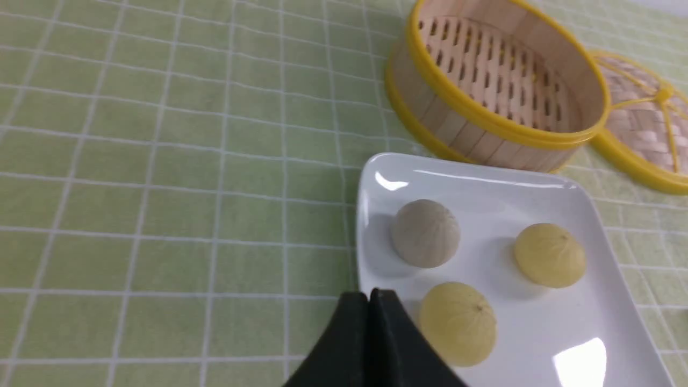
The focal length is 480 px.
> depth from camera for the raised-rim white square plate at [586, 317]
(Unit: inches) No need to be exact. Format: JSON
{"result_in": 15}
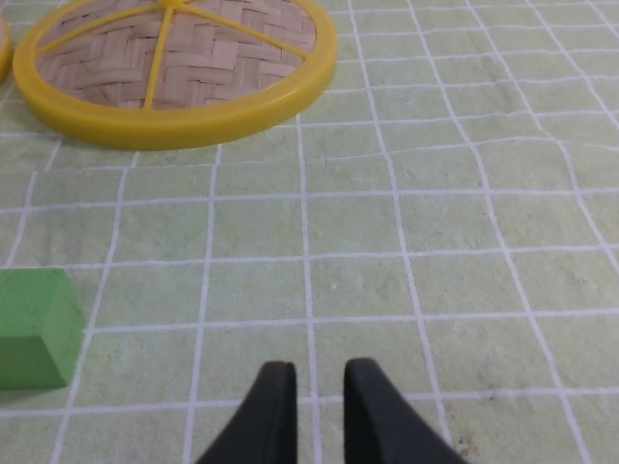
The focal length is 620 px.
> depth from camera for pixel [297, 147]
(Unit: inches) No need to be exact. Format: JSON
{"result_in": 15}
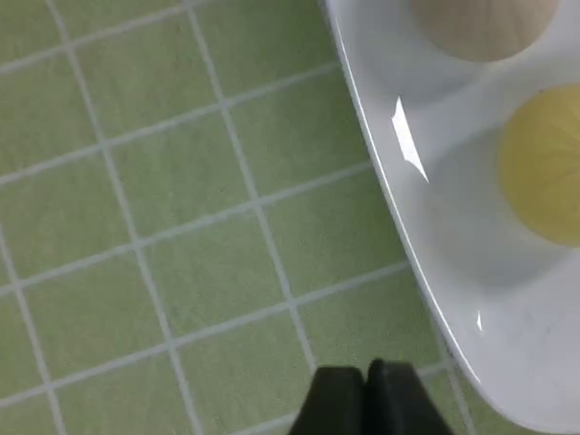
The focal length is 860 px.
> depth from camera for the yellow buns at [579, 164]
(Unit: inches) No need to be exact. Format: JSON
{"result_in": 11}
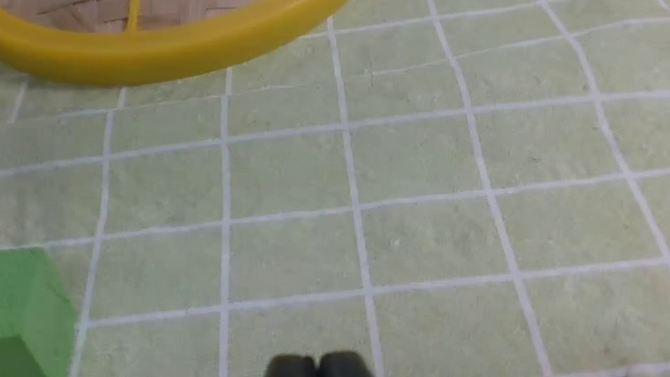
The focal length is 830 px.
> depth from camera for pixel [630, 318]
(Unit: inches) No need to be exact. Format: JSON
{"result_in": 10}
